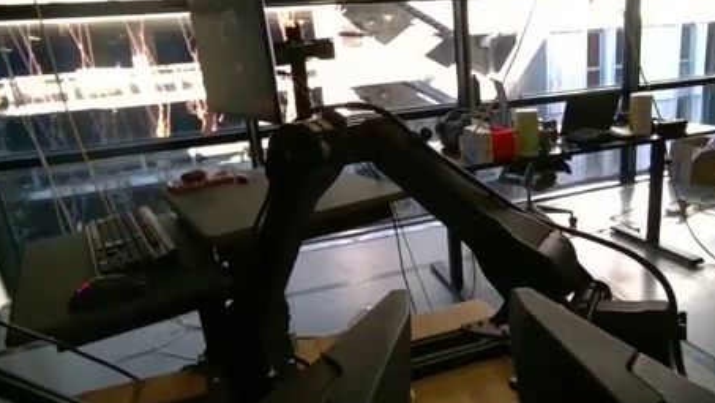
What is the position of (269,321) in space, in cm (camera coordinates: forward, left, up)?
(63.6, 10.6, -14.7)

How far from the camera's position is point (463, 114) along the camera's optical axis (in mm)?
2707

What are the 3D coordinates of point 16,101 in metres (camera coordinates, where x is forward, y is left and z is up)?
(3.281, 1.990, 0.581)

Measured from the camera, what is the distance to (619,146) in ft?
8.113

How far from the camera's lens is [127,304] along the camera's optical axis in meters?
0.933

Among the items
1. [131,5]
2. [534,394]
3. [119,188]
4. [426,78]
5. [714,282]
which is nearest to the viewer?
[534,394]

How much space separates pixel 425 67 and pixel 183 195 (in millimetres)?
2713

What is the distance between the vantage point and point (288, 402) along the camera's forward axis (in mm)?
62

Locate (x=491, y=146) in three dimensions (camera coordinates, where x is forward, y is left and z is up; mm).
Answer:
(2289, -614, 252)

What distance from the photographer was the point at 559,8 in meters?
3.854

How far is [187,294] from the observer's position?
968 mm

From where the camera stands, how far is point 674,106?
14.376ft

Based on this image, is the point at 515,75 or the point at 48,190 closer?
the point at 48,190

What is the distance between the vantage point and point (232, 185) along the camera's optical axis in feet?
4.548

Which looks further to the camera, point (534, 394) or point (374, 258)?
point (374, 258)

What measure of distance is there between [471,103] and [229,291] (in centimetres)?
315.0

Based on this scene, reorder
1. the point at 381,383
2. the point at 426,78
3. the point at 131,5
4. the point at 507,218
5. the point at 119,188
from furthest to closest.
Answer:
1. the point at 426,78
2. the point at 119,188
3. the point at 131,5
4. the point at 507,218
5. the point at 381,383

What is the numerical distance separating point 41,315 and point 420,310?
1.954 m

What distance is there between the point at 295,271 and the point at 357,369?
332.1cm

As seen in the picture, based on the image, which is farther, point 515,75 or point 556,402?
point 515,75

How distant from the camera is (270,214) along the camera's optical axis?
556mm

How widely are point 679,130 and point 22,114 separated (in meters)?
3.759

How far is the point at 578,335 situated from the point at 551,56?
430.7 cm
